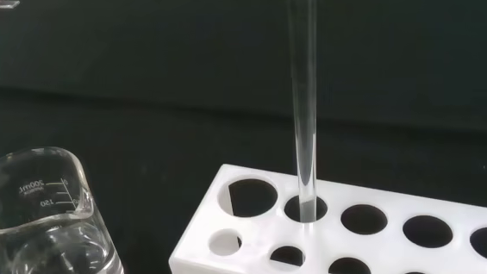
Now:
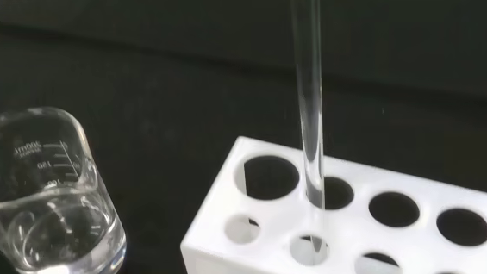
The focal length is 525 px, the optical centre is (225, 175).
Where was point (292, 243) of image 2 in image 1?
[272, 253]
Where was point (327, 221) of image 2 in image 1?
[304, 232]
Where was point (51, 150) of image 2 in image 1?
[53, 188]
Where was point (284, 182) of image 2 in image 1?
hidden
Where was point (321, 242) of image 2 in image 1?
[298, 251]
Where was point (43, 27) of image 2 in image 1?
[50, 90]
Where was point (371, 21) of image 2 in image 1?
[350, 71]
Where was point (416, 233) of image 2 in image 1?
[384, 237]
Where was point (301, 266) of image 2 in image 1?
[279, 272]
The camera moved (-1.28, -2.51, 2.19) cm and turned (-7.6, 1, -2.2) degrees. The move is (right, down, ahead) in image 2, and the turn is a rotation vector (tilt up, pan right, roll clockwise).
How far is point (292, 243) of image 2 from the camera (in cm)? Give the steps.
Match in image 1: (272, 253)
Lens distortion: small
Without the rotation = (272, 253) rotated by (7.6, -1, 2.2) degrees = (261, 184)
Parallax in y = 184 - 243 = -59 px
Pixels from centre = 184 - 175 = 9 px
Depth = (focal length * move down - pixels from centre * move ahead) / parallax = (525 * (-2.51) - 9 * 2.19) / (-59) = (-1317.75 - 19.71) / (-59) = -1337.46 / (-59) = 22.7 cm
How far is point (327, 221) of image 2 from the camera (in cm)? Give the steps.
Match in image 1: (304, 232)
Lens distortion: small
Without the rotation = (304, 232) rotated by (7.6, -1, 2.2) degrees = (293, 165)
Parallax in y = 165 - 221 = -56 px
Pixels from centre = 165 - 175 = -10 px
Depth = (focal length * move down - pixels from centre * move ahead) / parallax = (525 * (-2.51) - (-10) * 2.19) / (-56) = (-1317.75 - (-21.9)) / (-56) = -1295.85 / (-56) = 23.1 cm
